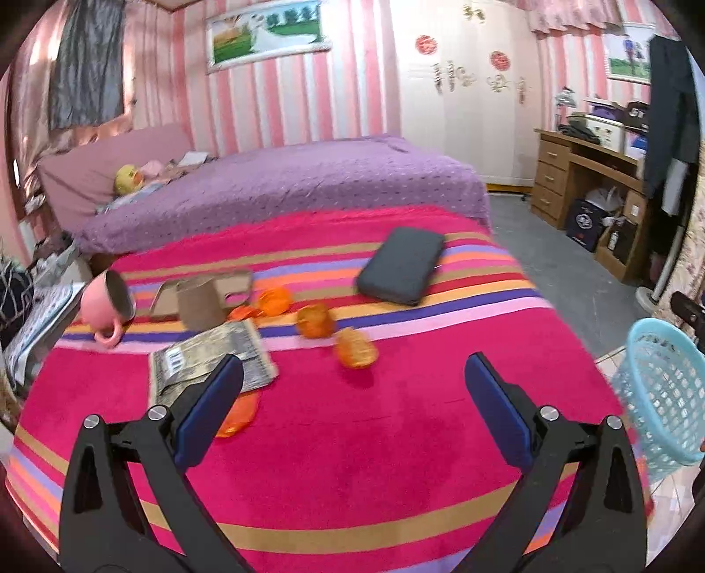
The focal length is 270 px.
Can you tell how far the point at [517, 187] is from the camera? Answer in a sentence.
The point at [517, 187] appears at a camera distance of 233.5 centimetres.
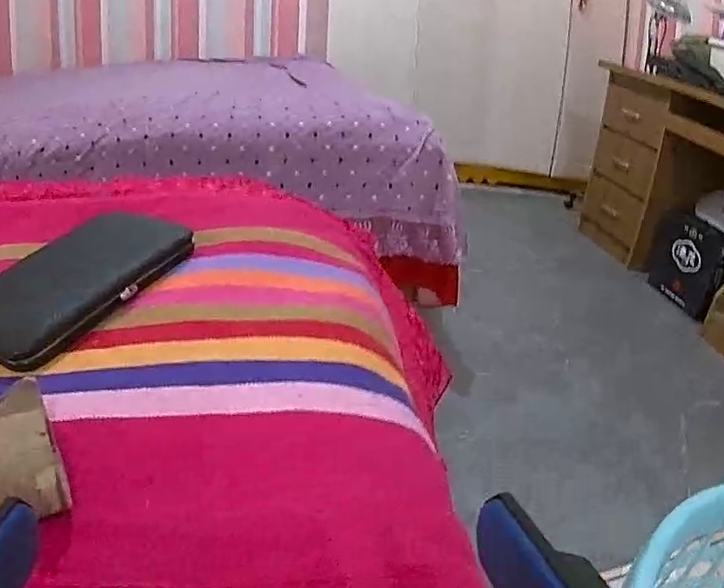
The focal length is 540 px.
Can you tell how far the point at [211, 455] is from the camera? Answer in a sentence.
The point at [211, 455] appears at a camera distance of 19.2 centimetres.
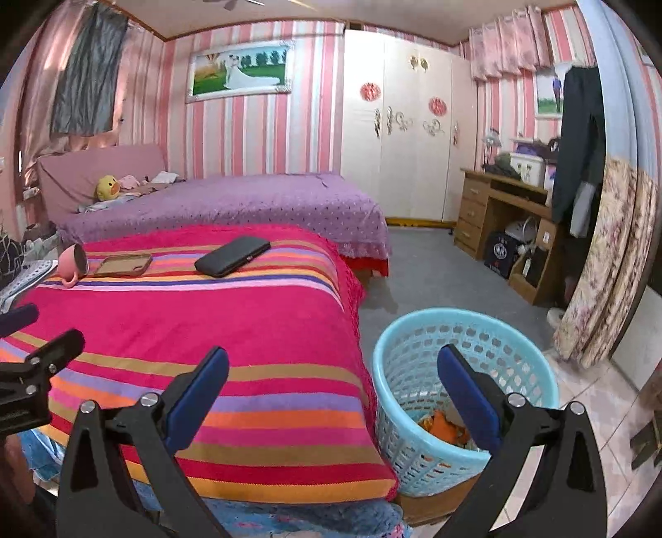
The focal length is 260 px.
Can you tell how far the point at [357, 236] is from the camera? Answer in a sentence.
The point at [357, 236] appears at a camera distance of 119.1 centimetres.
